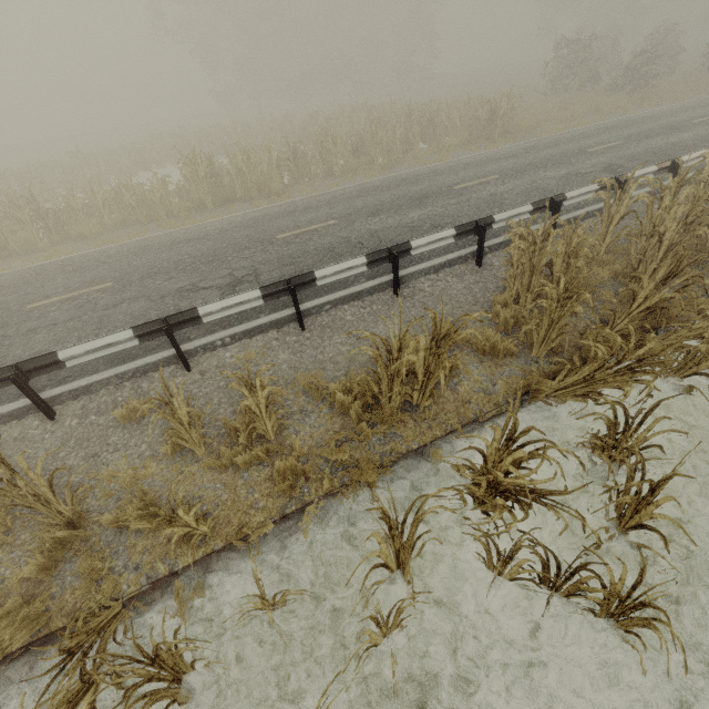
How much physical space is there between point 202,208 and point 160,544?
13.2 m

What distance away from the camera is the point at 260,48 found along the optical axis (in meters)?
31.1

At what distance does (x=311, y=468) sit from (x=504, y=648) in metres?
2.58

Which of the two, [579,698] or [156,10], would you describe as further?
[156,10]

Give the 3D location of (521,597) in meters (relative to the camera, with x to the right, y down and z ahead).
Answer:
(1.72, 2.51, 3.66)

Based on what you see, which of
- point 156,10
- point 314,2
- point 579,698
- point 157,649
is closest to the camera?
point 157,649

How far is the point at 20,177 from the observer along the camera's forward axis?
18641mm

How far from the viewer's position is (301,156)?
15.9m

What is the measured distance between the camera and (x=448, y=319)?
567 centimetres

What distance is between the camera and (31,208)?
12273 millimetres

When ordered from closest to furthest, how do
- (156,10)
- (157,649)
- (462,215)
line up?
1. (157,649)
2. (462,215)
3. (156,10)

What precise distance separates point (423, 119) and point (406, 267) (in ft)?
49.0

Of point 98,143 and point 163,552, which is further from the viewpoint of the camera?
point 98,143

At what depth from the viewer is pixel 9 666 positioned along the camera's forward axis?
3264 millimetres

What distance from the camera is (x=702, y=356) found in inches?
177

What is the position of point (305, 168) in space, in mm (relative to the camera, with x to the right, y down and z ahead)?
(-2216, -8342, 15938)

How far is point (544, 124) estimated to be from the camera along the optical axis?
1888 cm

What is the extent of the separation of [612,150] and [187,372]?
1545cm

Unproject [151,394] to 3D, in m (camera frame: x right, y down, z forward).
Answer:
(-3.20, 0.64, 5.57)

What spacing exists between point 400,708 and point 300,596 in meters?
1.31

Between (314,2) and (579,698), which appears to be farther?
(314,2)

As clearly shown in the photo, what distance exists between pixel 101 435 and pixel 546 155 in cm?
1563
